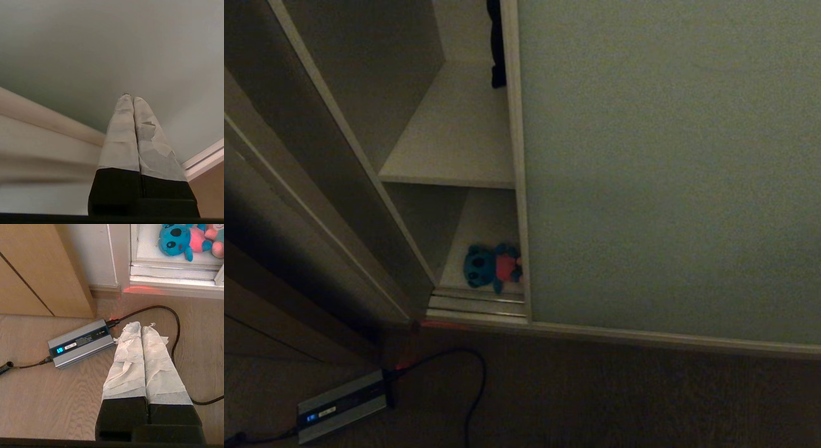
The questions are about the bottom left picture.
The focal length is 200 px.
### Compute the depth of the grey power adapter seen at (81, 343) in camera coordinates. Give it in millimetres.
718

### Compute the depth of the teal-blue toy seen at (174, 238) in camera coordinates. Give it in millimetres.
712

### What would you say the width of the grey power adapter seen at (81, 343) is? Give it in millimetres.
108

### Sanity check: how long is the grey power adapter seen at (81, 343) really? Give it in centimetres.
22.0

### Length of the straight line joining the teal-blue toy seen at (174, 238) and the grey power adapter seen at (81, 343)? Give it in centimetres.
49.5

